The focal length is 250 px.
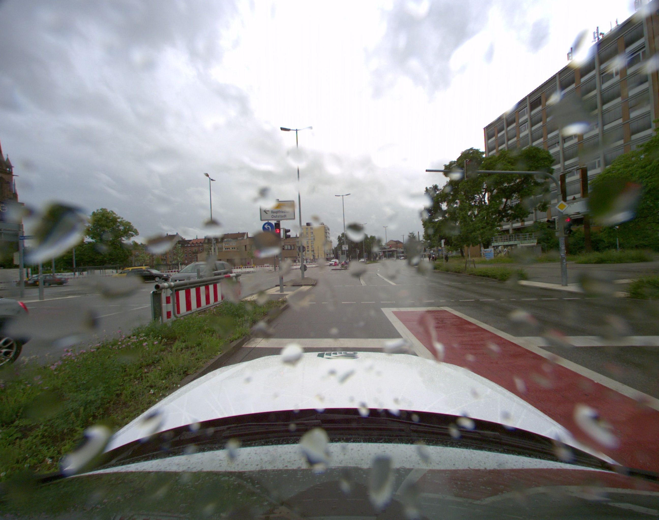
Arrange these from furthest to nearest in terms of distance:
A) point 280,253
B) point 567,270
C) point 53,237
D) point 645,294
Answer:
point 53,237
point 280,253
point 567,270
point 645,294

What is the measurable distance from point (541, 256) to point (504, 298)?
26391 mm

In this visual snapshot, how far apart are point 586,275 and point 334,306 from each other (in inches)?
593

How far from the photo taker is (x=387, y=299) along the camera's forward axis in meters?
9.40

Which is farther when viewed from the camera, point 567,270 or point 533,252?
point 533,252

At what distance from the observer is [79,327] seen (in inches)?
186

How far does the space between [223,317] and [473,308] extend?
7067 mm

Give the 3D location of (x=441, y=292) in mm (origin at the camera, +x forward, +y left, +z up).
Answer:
(10842, -4714, -1484)

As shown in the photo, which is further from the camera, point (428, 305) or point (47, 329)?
point (428, 305)

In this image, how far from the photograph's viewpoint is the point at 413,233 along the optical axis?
50817mm

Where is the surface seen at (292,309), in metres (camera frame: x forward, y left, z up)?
(7.84, 1.32, -1.59)

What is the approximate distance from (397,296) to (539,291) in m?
5.73

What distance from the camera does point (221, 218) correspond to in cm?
1139

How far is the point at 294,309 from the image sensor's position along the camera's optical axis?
7.81m

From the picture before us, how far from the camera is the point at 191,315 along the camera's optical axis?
4.99 meters

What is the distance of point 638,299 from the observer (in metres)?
7.73

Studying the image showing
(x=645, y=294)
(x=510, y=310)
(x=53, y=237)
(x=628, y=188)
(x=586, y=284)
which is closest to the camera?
(x=510, y=310)

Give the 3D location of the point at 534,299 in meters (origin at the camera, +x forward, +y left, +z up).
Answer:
(8.35, -6.79, -1.39)

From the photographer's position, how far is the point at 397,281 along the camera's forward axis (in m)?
17.0

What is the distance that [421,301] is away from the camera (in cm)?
868

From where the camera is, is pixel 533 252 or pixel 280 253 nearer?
pixel 533 252

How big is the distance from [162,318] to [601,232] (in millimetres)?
20194

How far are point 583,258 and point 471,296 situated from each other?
2098 centimetres
